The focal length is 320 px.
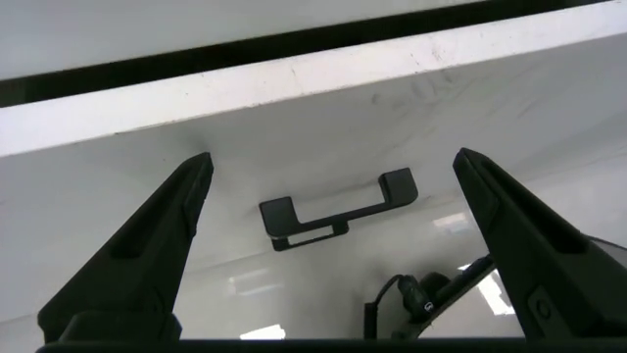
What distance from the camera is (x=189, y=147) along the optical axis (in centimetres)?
12.0

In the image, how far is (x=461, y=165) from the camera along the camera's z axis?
0.407 ft

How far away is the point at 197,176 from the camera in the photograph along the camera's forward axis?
0.112 m
